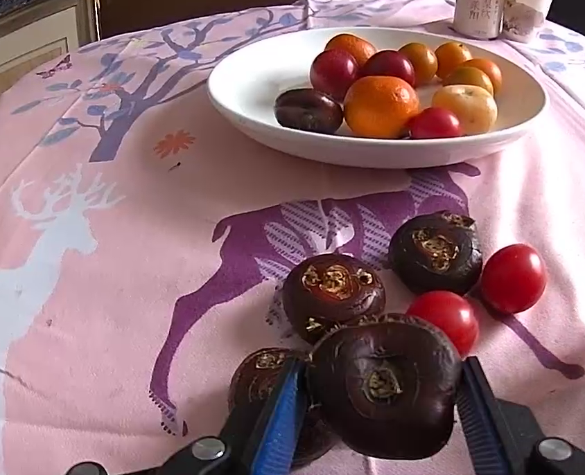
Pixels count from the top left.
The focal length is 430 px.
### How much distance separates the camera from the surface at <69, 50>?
Roughly 102.3 cm.

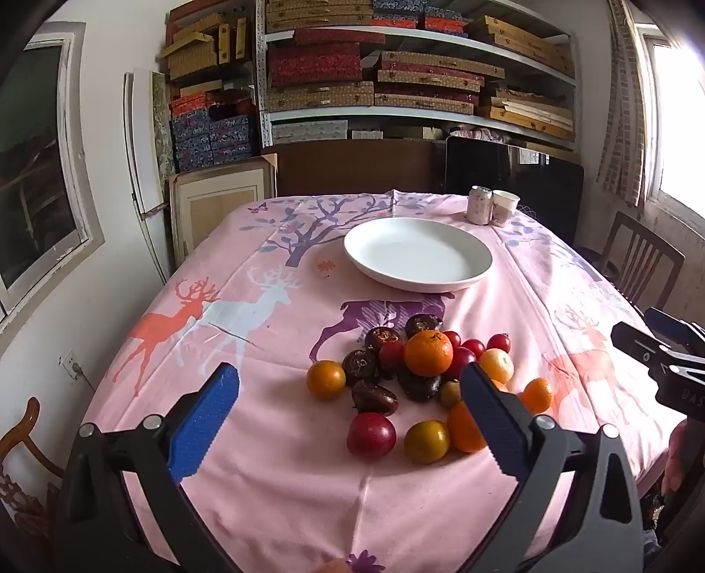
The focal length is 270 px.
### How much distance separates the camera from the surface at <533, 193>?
Roughly 119.8 cm.

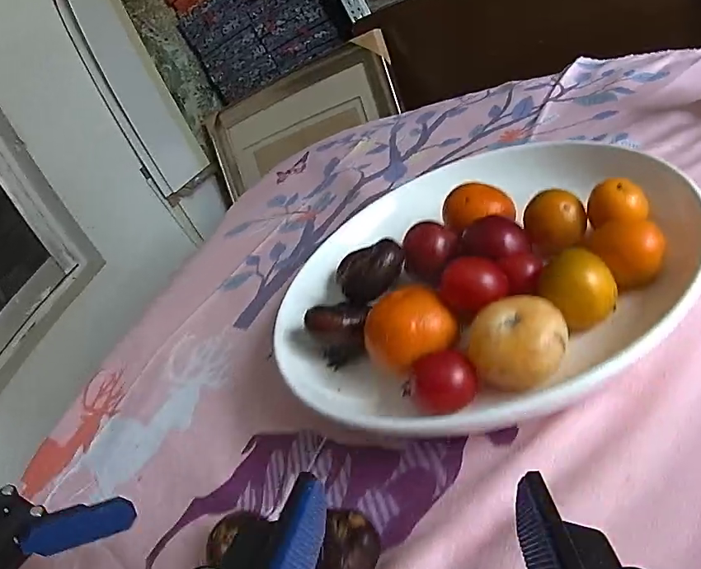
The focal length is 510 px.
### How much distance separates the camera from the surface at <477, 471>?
Roughly 20.2 cm.

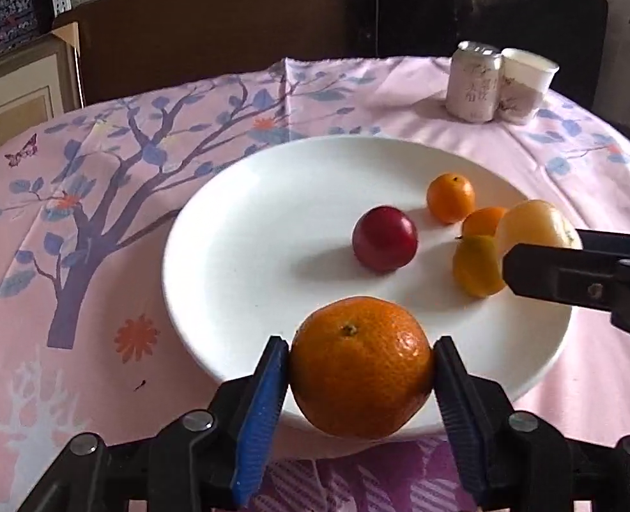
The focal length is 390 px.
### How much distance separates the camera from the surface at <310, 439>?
Roughly 18.2 cm.

